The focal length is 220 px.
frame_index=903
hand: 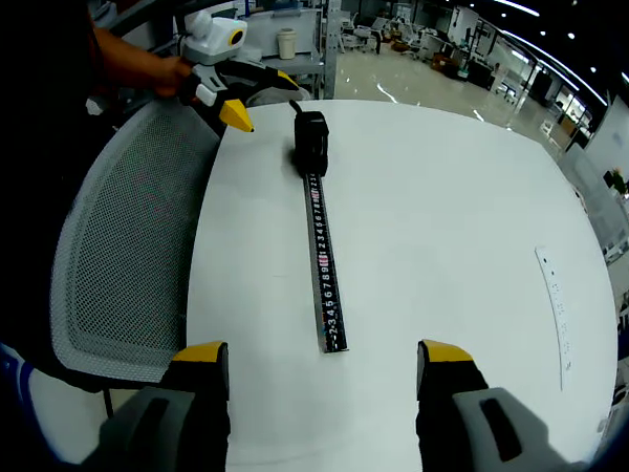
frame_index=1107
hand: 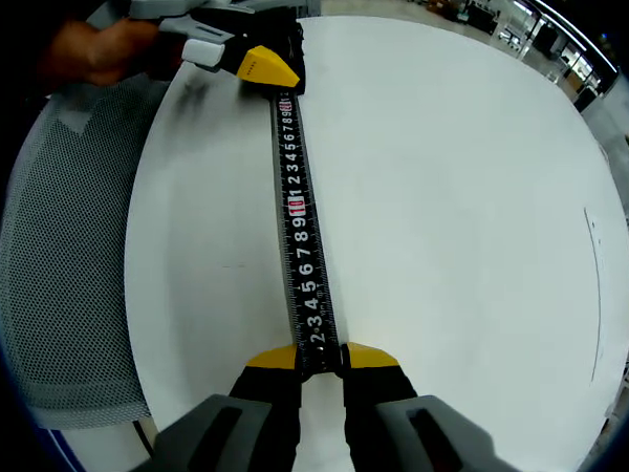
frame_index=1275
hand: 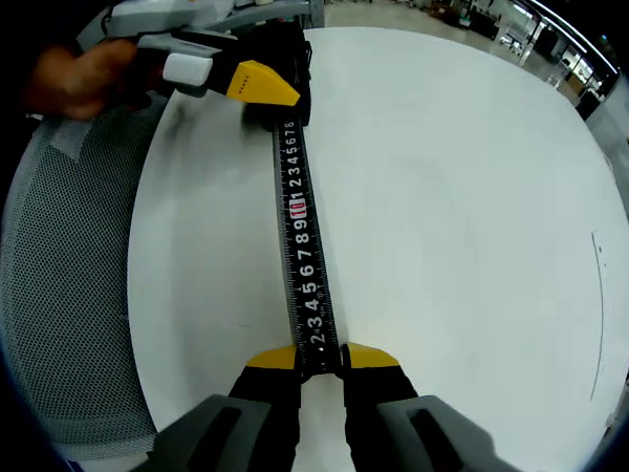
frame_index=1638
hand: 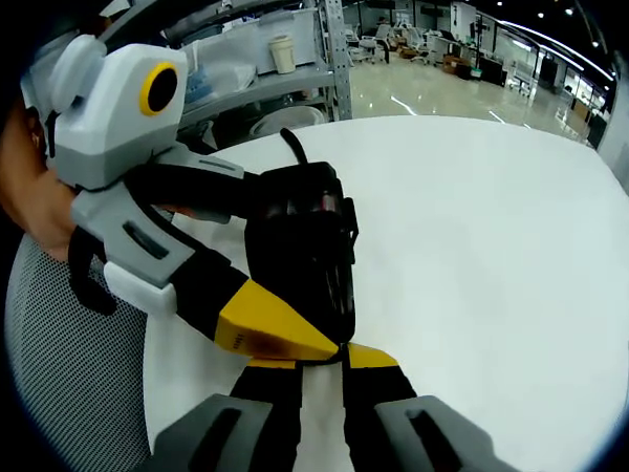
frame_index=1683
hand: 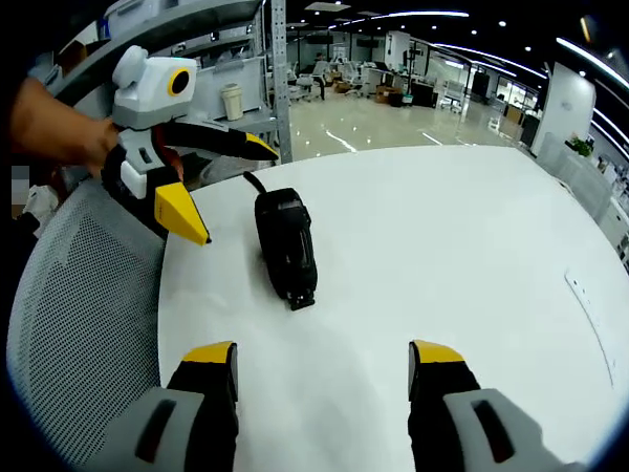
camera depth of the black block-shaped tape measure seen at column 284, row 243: 18.9 centimetres
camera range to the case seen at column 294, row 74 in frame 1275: 13.0 centimetres
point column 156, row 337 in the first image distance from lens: 19.3 centimetres
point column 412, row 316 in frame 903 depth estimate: 22.6 centimetres
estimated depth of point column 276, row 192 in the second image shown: 14.8 centimetres
